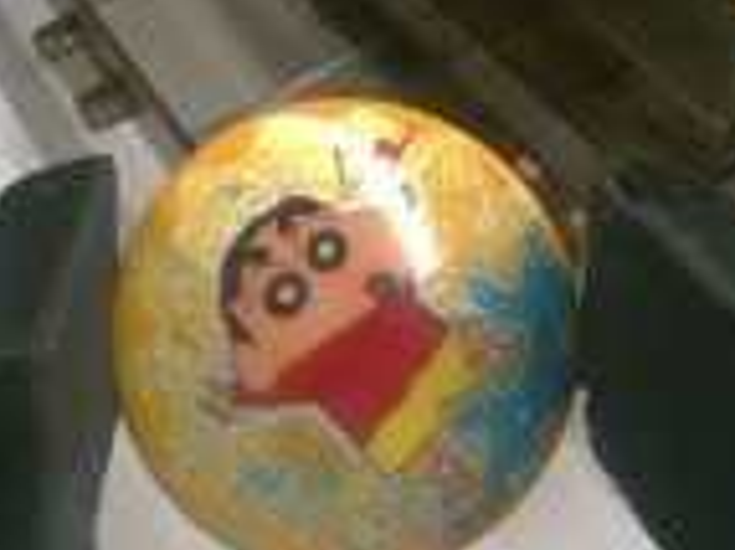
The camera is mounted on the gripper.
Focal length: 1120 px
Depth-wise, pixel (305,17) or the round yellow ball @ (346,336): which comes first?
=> the round yellow ball @ (346,336)
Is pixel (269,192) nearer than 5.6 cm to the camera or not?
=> No
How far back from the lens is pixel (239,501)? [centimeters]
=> About 8.7 cm.
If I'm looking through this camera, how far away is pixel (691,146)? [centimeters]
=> The camera is 19.4 cm from pixel (691,146).
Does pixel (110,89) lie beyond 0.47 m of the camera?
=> No
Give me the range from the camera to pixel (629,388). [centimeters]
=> Maybe 8.9 cm.
